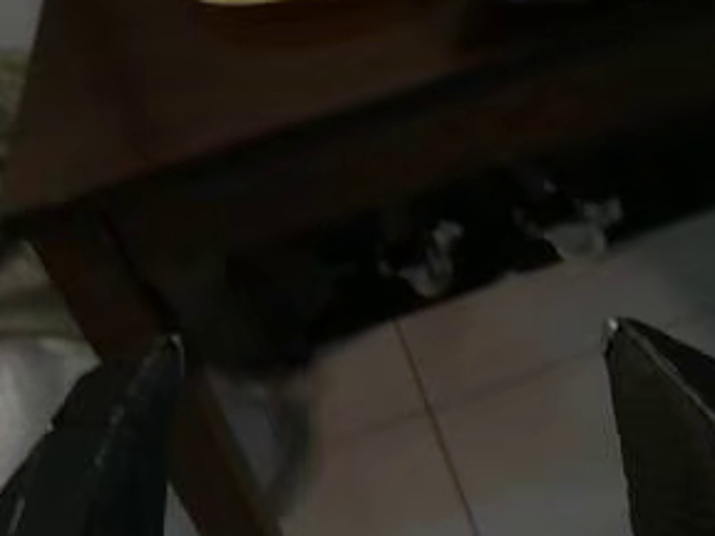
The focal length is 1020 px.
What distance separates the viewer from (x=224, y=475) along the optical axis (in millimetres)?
638

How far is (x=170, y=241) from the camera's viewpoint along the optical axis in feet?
1.663

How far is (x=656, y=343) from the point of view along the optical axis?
10.3cm

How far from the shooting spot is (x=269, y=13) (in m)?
0.590

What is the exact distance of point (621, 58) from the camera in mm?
474

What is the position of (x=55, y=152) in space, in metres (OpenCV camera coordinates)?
(-0.161, -0.061, 0.531)

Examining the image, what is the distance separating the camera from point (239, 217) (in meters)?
0.506

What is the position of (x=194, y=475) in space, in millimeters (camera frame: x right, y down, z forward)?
(-103, 130, 638)

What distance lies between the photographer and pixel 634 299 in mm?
1309

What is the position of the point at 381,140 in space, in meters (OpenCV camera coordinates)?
(0.011, -0.061, 0.488)

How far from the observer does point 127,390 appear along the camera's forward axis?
0.311 ft

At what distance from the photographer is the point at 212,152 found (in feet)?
1.583
